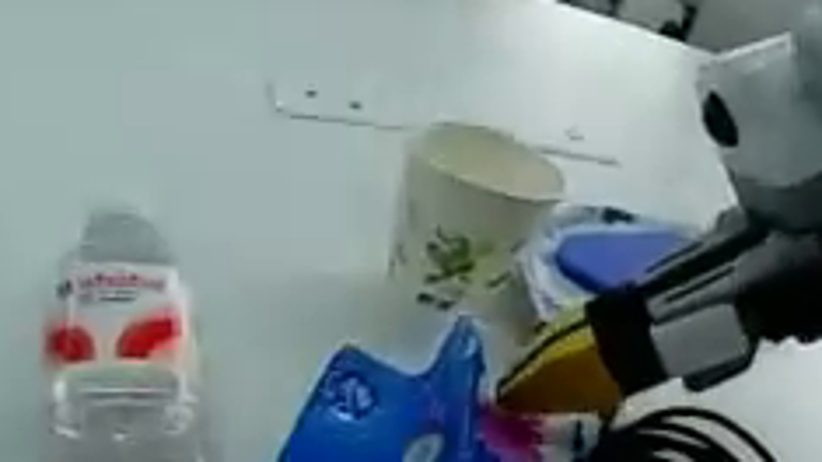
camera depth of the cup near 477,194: 290 mm.
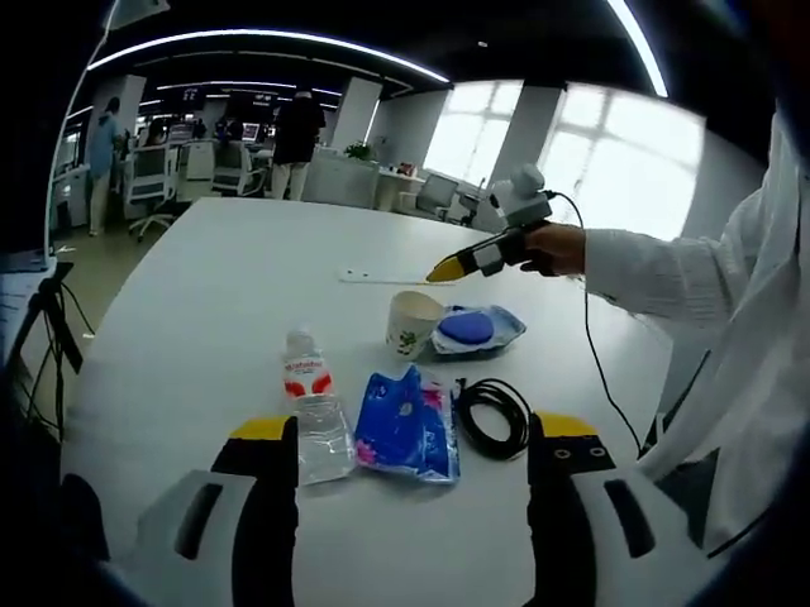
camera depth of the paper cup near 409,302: 376 mm.
